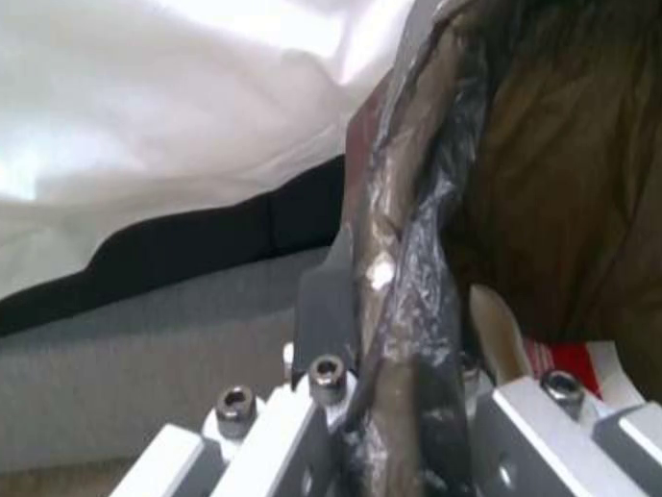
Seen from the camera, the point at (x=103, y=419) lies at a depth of 45.9 cm.
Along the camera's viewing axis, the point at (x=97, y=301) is 38.8 cm out.
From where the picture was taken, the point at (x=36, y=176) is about 23.5 cm away.
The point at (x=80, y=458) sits 49.4 cm from the camera.
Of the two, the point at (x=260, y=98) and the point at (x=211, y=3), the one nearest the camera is the point at (x=211, y=3).
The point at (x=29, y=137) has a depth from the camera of 22.2 cm.
